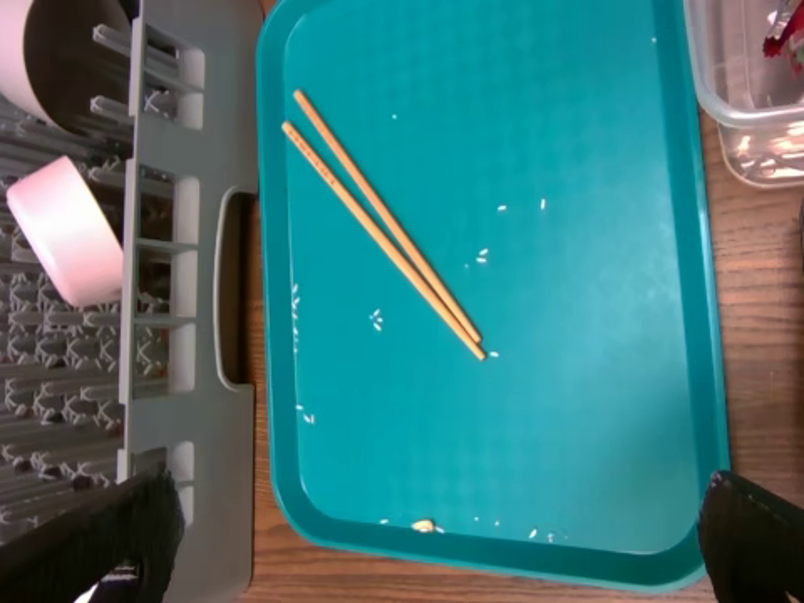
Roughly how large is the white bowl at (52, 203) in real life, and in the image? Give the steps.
True size: about 10.7 cm
Opposite edges: (35, 172), (108, 302)
Size in pixels = sqrt((108 - 35)^2 + (302 - 172)^2) = 149 px
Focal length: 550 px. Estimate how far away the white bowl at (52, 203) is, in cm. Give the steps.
Depth = focal length * true size / size in pixels = 550 * 10.7 / 149 = 39.5 cm
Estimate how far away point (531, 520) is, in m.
0.322
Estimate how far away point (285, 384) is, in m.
0.409
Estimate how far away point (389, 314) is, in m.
0.373
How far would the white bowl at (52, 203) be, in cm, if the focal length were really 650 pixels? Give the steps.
Depth = focal length * true size / size in pixels = 650 * 10.7 / 149 = 46.7 cm
